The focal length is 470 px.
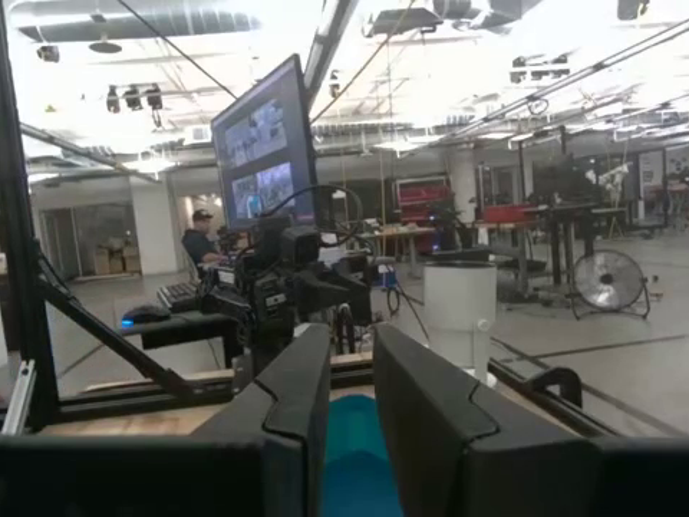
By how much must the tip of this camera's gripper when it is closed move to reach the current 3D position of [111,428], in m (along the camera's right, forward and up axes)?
(-0.353, 0.561, -0.236)

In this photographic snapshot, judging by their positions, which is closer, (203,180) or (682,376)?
(682,376)

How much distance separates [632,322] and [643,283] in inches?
14.56

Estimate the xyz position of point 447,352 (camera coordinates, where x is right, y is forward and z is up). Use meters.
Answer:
(0.153, 0.718, -0.142)

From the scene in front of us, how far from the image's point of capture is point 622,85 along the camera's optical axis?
159.75 inches

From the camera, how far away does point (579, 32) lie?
12.878 ft

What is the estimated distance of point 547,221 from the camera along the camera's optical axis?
4179 mm

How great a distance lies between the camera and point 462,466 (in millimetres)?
62

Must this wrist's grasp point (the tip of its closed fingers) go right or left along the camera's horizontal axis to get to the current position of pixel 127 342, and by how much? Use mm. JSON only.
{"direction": "left", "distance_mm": 354}

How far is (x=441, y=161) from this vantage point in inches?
163.98

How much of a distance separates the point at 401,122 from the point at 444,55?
0.634 m

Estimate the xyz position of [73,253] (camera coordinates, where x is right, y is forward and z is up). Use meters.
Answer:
(-2.499, 4.103, 0.047)

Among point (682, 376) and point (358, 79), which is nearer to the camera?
point (682, 376)

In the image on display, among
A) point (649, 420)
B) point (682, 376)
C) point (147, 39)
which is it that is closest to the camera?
point (649, 420)

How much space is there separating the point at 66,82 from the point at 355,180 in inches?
102.26

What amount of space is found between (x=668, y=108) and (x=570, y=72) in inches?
33.69

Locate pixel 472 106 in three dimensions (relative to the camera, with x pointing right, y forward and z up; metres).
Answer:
(1.090, 4.104, 1.298)

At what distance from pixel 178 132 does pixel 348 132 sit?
1547 mm

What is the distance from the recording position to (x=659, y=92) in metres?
4.068

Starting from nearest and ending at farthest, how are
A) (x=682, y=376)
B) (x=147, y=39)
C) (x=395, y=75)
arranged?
(x=682, y=376)
(x=147, y=39)
(x=395, y=75)

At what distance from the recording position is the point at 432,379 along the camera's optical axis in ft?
0.256

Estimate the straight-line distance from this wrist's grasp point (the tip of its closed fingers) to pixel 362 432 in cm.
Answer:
49.4

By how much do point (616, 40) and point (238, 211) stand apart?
391.9 cm

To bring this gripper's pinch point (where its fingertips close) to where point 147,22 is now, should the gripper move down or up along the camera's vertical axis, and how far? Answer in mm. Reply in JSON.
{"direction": "up", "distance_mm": 1659}

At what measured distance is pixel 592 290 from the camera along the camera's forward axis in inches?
159.07

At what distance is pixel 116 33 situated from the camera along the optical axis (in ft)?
10.791
